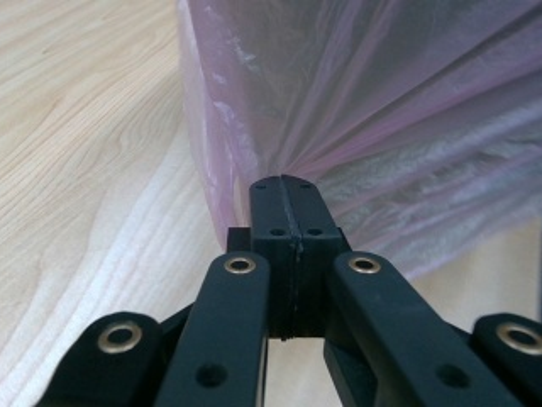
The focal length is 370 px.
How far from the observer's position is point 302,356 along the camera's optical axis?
18.2cm

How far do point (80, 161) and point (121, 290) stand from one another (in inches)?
4.12

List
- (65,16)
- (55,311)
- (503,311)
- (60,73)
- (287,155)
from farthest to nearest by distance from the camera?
(65,16), (60,73), (503,311), (55,311), (287,155)

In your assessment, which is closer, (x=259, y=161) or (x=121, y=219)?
(x=259, y=161)

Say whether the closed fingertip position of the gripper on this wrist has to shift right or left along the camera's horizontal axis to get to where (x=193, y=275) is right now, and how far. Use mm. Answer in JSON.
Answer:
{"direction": "left", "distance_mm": 46}

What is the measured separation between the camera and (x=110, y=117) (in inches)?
10.78

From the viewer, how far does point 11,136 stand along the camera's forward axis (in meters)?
0.253

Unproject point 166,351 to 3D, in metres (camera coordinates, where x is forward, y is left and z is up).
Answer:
(0.062, 0.018, -0.025)

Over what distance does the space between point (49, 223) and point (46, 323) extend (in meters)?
0.063

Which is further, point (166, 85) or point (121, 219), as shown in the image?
point (166, 85)

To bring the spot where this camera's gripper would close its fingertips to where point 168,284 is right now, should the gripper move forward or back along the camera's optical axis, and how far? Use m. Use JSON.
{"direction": "forward", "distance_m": 0.083}

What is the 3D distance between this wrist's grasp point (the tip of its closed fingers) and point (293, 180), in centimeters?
2.9

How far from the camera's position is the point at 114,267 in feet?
0.655

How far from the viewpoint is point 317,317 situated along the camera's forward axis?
0.089m

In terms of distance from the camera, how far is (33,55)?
31.6cm

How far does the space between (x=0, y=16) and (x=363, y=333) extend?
458mm

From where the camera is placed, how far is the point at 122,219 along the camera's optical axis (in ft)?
0.719

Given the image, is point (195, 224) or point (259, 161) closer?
point (259, 161)

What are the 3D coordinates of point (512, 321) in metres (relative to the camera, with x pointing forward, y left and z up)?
(0.063, -0.040, -0.020)

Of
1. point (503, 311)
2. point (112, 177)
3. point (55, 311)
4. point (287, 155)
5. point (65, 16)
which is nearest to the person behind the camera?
point (287, 155)

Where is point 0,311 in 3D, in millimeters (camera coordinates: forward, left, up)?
(179, 138, -55)

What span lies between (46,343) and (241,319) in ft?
0.526

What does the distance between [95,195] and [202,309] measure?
0.194 m

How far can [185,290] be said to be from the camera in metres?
0.196

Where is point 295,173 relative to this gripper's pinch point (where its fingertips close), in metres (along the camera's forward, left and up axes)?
(0.042, -0.007, 0.020)

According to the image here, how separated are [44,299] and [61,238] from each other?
0.038m

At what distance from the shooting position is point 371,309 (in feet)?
0.209
